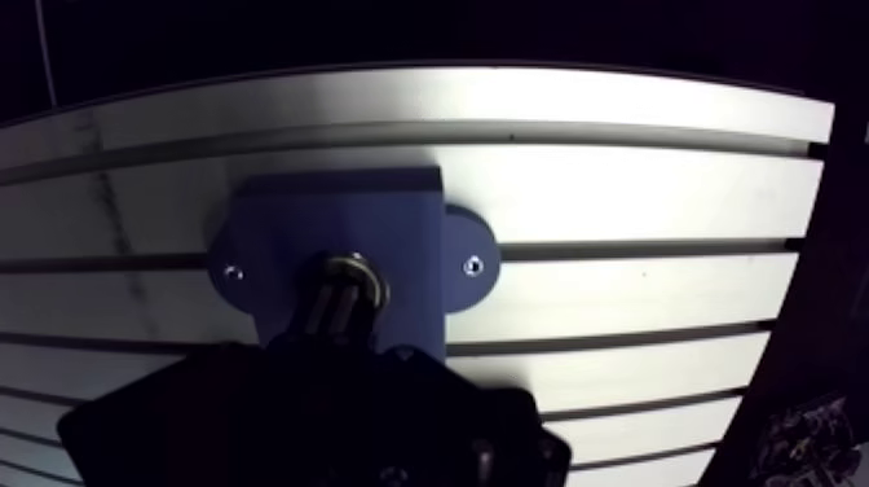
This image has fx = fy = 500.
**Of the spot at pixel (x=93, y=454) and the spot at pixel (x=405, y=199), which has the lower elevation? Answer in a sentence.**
The one that's lower is the spot at pixel (x=405, y=199).

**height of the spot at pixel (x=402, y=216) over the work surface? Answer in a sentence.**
The spot at pixel (x=402, y=216) is 1.0 inches above the work surface.

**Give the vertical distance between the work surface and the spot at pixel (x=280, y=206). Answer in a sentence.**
Measured up from the work surface, the spot at pixel (x=280, y=206) is at 0.9 inches.

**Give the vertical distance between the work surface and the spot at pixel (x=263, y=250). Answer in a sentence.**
Relative to the work surface, the height of the spot at pixel (x=263, y=250) is 1.0 inches.

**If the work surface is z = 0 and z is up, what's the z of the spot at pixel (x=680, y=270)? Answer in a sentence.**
The spot at pixel (x=680, y=270) is 0.0 inches above the work surface.

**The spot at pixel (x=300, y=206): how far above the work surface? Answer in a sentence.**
Measured up from the work surface, the spot at pixel (x=300, y=206) is at 0.9 inches.

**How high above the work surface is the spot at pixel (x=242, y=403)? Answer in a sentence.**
Relative to the work surface, the height of the spot at pixel (x=242, y=403) is 4.1 inches.

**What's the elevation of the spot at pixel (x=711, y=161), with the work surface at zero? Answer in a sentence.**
Measured up from the work surface, the spot at pixel (x=711, y=161) is at 0.0 inches.

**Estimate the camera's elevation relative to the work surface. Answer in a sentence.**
The lens's height over the work surface is 6.9 inches.

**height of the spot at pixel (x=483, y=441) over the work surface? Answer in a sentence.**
The spot at pixel (x=483, y=441) is 4.3 inches above the work surface.

